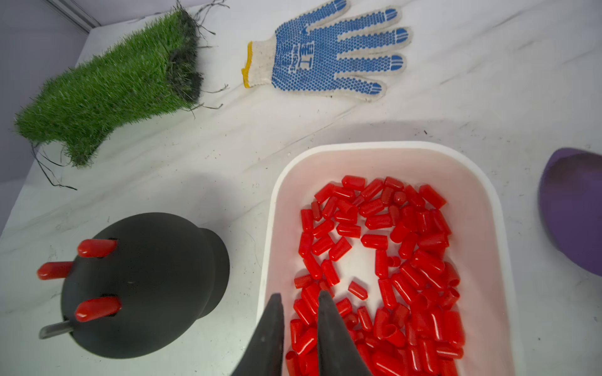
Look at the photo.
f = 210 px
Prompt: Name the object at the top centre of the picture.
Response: A work glove

Prompt: Camera-to-point at 289,244 range? Answer in a sentence.
Response: From the viewpoint of this photo, the point at 289,244 is 20.7 cm away.

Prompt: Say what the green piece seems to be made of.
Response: It seems to be made of artificial turf, with plastic grass blades.

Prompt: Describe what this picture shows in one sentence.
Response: A dark gripper reaches over a pale bin of small red cylindrical pieces on a white marble-patterned surface, with a glove, a piece of artificial grass, a dark round object holding red-tipped pegs and a purple object around it.

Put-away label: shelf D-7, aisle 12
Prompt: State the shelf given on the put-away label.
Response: Shelf D-7

Prompt: camera to the tray at pixel 268,234 distance pls
Answer in a sentence.
Response: The camera is separated from the tray at pixel 268,234 by 17.7 cm.

